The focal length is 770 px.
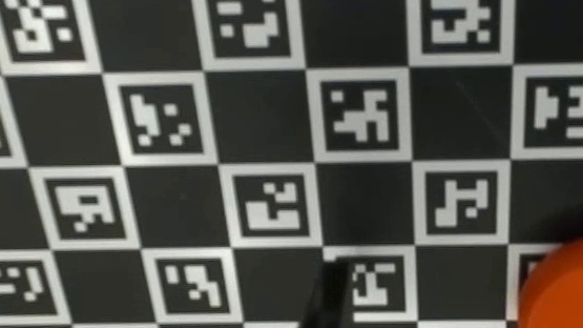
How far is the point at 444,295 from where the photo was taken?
0.17m

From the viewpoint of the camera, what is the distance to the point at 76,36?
15.7 centimetres

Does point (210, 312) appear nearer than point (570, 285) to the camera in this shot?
No

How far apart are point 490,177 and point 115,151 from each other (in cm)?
7.7

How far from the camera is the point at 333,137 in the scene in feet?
0.51

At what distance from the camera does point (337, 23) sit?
146mm

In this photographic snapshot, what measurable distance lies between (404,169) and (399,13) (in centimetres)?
3.2

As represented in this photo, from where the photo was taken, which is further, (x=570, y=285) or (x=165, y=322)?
(x=165, y=322)

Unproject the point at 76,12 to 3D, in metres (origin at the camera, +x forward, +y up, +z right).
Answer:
(0.155, 0.029, -0.040)

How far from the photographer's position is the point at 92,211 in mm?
174

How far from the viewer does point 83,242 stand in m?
0.18

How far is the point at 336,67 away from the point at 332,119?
1.1 centimetres

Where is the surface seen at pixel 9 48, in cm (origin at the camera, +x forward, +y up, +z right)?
(16.1, 2.2, -5.3)

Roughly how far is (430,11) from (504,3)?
0.01m

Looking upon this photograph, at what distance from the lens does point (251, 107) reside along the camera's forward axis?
0.16m

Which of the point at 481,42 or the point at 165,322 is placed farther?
the point at 165,322

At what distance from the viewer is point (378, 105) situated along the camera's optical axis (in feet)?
0.50

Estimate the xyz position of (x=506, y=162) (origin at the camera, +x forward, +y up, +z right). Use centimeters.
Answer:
(15.2, 0.0, 4.4)

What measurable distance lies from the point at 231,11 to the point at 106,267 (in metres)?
0.07

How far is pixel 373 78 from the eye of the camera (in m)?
0.15

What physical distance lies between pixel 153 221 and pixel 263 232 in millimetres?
23
